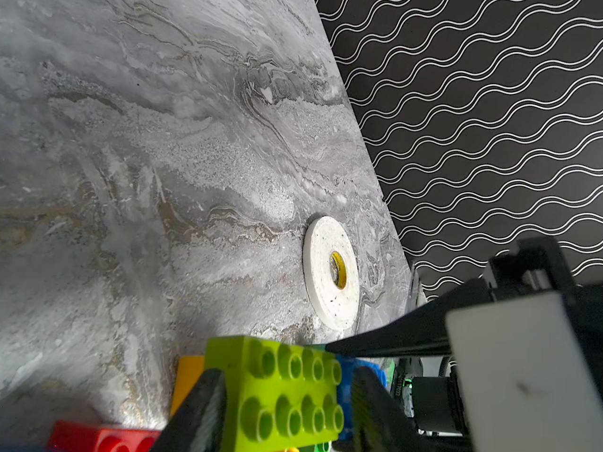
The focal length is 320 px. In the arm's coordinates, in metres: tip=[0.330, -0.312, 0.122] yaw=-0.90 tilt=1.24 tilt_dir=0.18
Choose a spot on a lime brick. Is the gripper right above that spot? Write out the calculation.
Lime brick: at (284, 410)
Going straight down, the gripper lands at: (257, 388)
Error right in the image ≈ 0.014 m
Error up in the image ≈ -0.006 m
Image right, in the arm's axes = (cos(yaw), sin(yaw)) = (cos(-0.90), sin(-0.90)) = (0.622, -0.783)
Image up, in the arm's axes = (-sin(yaw), cos(yaw)) = (0.783, 0.622)
Move = error right * image right + error up * image up = 0.014 * (0.622, -0.783) + (-0.006) * (0.783, 0.622) = (0.004, -0.015) m
New position = tip + move = (0.330, -0.312) + (0.004, -0.015) = (0.334, -0.327) m
Distance to move = sqrt(0.004^2 + (-0.015)^2) = 0.016 m
Lined up (within 0.02 m)? 0.016 < 0.02, so yes
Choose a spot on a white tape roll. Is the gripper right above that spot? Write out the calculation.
White tape roll: at (328, 257)
Going straight down, the gripper lands at: (257, 388)
Error right in the image ≈ 0.211 m
Error up in the image ≈ 0.129 m
Image right, in the arm's axes = (cos(yaw), sin(yaw)) = (cos(-0.90), sin(-0.90)) = (0.622, -0.783)
Image up, in the arm's axes = (-sin(yaw), cos(yaw)) = (0.783, 0.622)
Move = error right * image right + error up * image up = 0.211 * (0.622, -0.783) + 0.129 * (0.783, 0.622) = (0.232, -0.085) m
New position = tip + move = (0.330, -0.312) + (0.232, -0.085) = (0.562, -0.397) m
Distance to move = sqrt(0.232^2 + (-0.085)^2) = 0.247 m
Lined up (within 0.02 m)? 0.247 >= 0.02, so no
